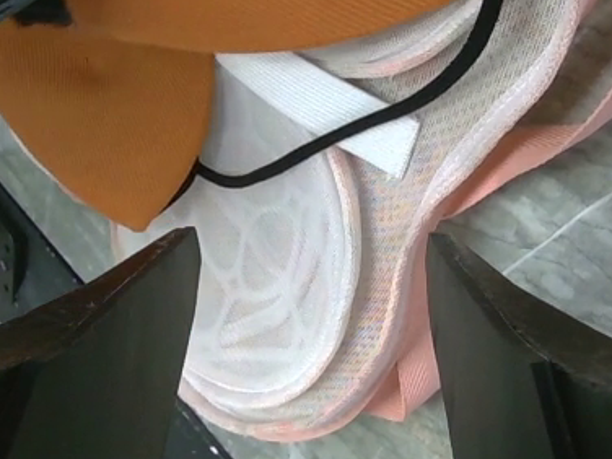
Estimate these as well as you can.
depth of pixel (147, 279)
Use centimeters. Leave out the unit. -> 11.3
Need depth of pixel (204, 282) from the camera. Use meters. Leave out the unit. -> 0.302
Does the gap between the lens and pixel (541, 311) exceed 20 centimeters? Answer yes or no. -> No.
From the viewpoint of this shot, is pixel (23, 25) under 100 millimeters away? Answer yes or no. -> No.
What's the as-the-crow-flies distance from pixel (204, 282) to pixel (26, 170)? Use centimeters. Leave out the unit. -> 20.6
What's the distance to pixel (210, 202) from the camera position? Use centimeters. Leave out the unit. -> 28.6
